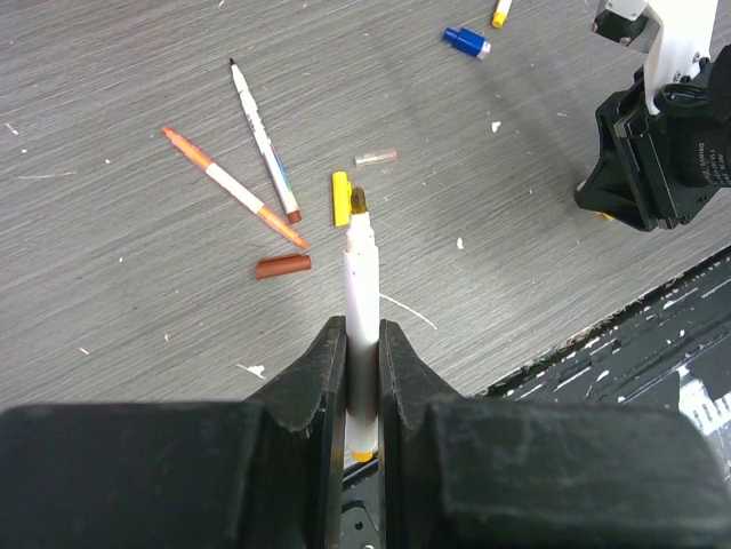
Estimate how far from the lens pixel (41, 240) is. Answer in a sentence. In this image, the depth of pixel (41, 240) is roughly 12.4in.
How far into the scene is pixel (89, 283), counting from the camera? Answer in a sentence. Looking through the camera, pixel (89, 283) is about 12.6in away.
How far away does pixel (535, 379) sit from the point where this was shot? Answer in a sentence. Seen from the camera, pixel (535, 379) lies at a depth of 14.7in.
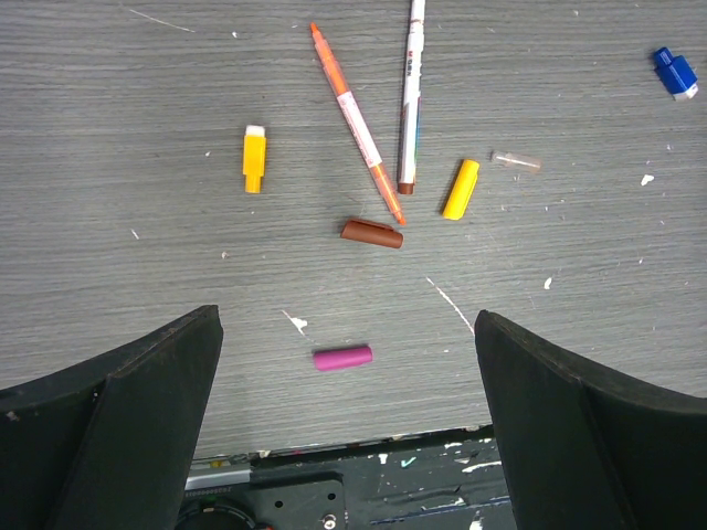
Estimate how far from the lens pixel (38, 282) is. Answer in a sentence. In this image, the depth of pixel (38, 282) is roughly 10.7in.
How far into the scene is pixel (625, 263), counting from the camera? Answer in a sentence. Looking through the camera, pixel (625, 263) is about 13.2in away.
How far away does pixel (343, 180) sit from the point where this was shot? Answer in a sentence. Seen from the camera, pixel (343, 180) lies at a depth of 11.3in.
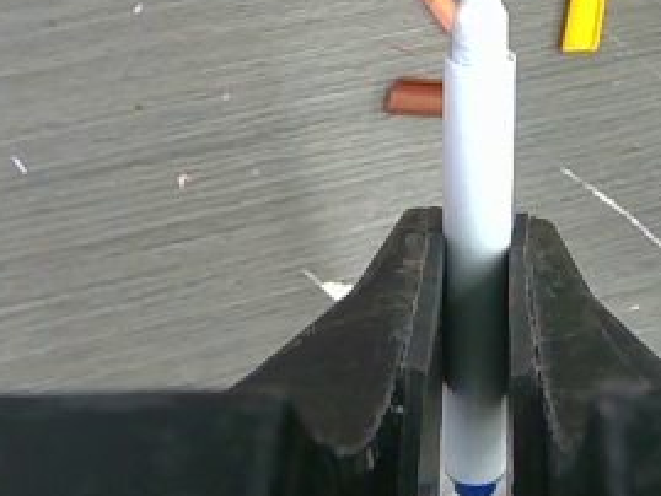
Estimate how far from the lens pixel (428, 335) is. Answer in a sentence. In this image, the depth of pixel (428, 335) is roughly 4.3in.
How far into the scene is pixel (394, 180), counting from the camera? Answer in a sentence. Looking through the camera, pixel (394, 180) is about 14.2in away.
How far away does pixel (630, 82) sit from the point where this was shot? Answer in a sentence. Seen from the camera, pixel (630, 82) lies at a depth of 14.3in.
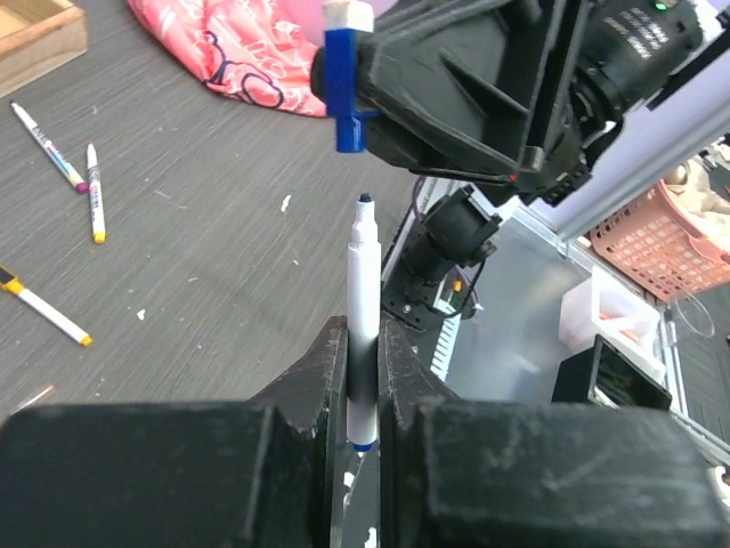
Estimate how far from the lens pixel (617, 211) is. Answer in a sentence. In this image, the depth of pixel (617, 211) is roughly 33.4in.
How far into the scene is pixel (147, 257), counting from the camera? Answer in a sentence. Looking through the camera, pixel (147, 257) is about 18.2in away.
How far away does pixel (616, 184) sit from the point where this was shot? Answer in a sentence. Seen from the camera, pixel (616, 184) lies at a depth of 30.3in.
